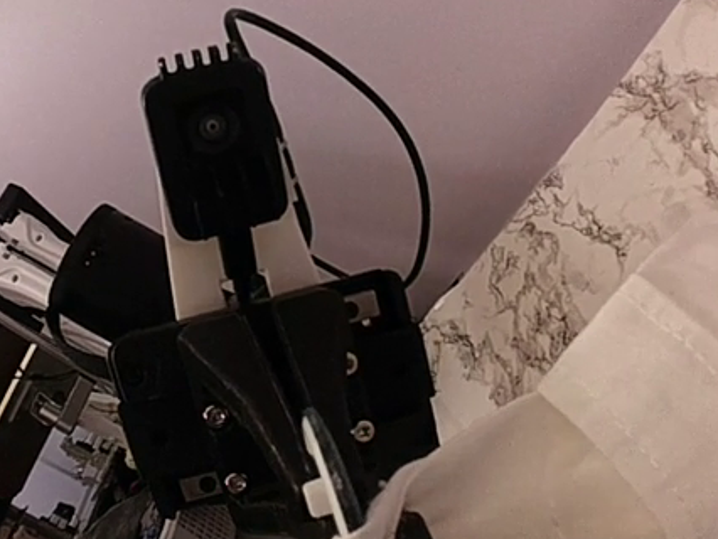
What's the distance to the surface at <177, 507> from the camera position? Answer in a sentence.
Looking through the camera, the surface at <177, 507> is about 18.2 centimeters away.
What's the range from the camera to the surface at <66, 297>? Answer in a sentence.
In camera coordinates, the surface at <66, 297> has a depth of 23.1 centimeters.
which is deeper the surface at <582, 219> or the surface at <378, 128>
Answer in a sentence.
Of the surface at <582, 219> and the surface at <378, 128>, the one farther from the camera is the surface at <378, 128>.
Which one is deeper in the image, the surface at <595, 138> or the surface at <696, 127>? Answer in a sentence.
For the surface at <696, 127> versus the surface at <595, 138>, the deeper object is the surface at <595, 138>.
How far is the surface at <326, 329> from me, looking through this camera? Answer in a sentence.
In camera coordinates, the surface at <326, 329> has a depth of 15.3 centimeters.
